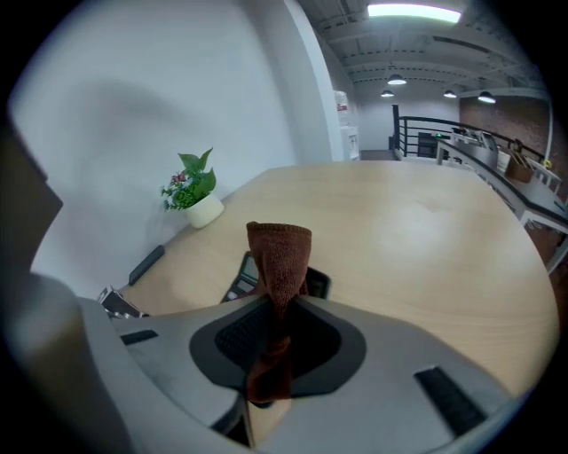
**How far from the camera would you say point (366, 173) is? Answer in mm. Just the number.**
383

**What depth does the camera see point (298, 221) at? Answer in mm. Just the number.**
285

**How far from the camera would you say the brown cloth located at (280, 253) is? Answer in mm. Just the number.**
98

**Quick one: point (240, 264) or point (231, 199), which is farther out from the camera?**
point (231, 199)

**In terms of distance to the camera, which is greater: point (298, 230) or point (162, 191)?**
point (162, 191)

